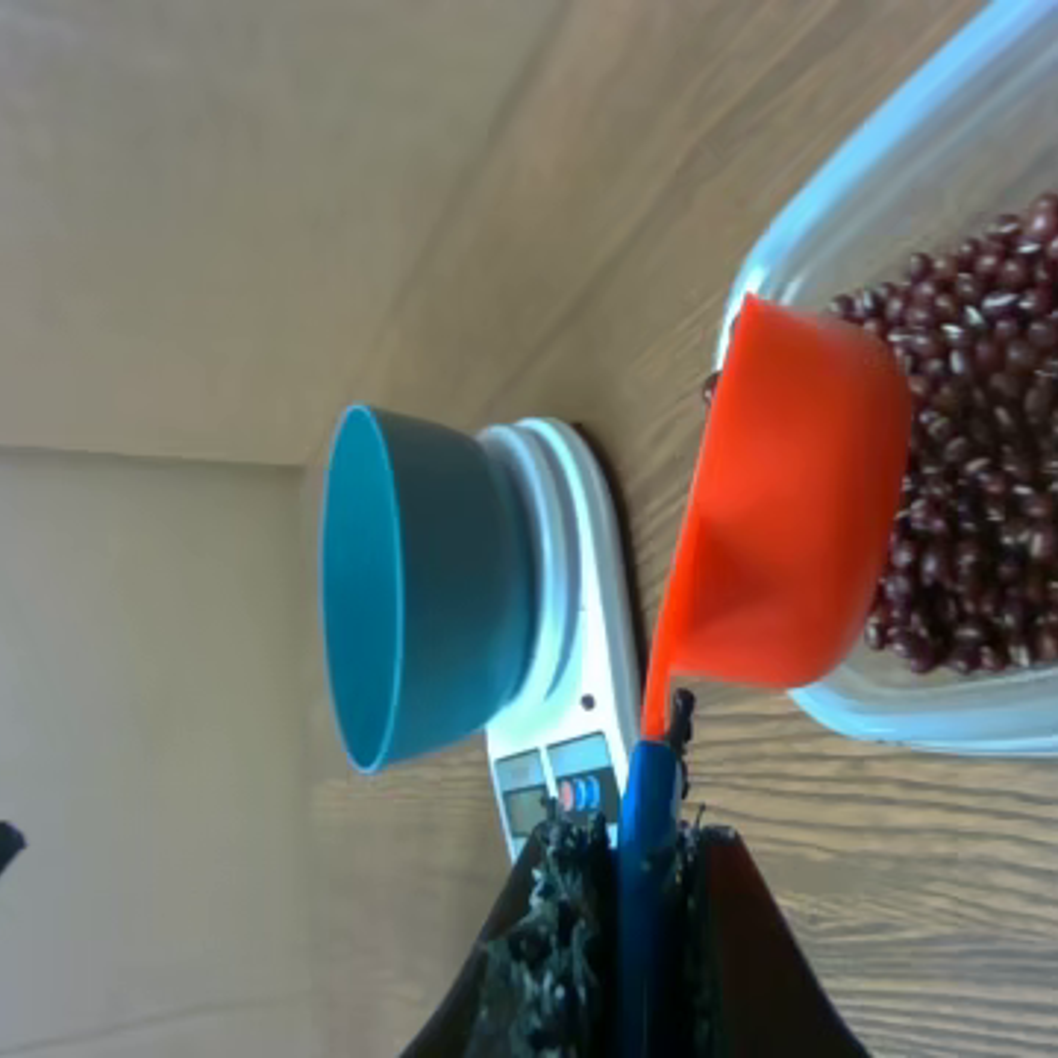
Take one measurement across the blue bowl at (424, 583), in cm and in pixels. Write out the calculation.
Actual size ≈ 13.7 cm
Edge pixels: (427, 424), (427, 750)
Size in pixels = 750 - 424 = 326 px
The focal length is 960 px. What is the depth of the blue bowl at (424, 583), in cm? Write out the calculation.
Depth = focal length × actual size / size in pixels = 960 × 13.7 / 326 = 40.3 cm
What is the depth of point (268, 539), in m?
1.177
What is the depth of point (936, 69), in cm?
16.9
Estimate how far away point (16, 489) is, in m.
1.036
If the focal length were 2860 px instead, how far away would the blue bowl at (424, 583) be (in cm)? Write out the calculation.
Depth = focal length × actual size / size in pixels = 2860 × 13.7 / 326 = 120.2 cm
